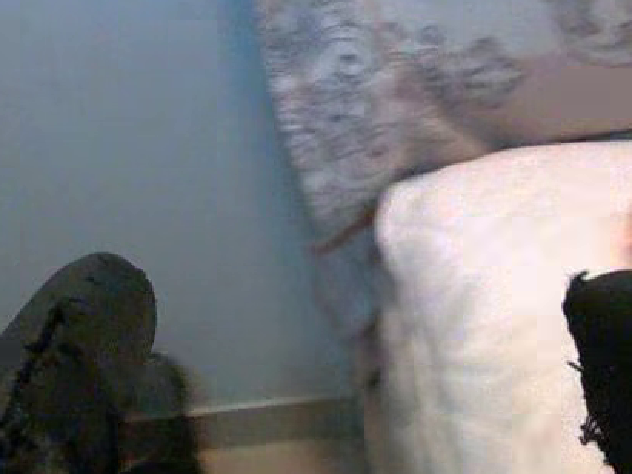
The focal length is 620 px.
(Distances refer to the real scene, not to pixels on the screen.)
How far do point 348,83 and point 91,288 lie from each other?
0.493m

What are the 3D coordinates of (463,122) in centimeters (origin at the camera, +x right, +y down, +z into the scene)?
(14.5, -11.2, 61.6)

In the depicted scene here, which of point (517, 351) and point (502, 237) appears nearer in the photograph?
point (517, 351)

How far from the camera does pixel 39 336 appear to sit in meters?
0.073

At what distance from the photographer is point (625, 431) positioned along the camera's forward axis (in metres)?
0.086

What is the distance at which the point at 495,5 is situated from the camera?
0.574m

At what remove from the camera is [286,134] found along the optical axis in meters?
0.565

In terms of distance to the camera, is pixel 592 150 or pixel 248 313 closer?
pixel 592 150

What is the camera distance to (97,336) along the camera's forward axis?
7.9 centimetres

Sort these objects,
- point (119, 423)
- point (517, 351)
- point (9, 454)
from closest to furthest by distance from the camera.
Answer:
point (9, 454) → point (119, 423) → point (517, 351)

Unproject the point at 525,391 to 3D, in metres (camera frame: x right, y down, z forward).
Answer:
(0.126, 0.093, 0.376)

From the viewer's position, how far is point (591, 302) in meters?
0.094

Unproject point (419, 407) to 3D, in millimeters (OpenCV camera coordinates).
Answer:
(68, 112, 412)

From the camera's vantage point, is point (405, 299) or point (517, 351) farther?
point (405, 299)

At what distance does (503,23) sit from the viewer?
57.8cm

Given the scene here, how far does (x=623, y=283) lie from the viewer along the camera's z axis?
90mm

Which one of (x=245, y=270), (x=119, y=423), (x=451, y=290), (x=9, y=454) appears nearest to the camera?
(x=9, y=454)

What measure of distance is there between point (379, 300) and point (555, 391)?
273 mm

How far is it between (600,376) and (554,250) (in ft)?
1.323

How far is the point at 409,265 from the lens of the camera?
54.6cm

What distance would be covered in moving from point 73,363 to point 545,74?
1.943 ft

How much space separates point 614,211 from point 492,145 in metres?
0.162
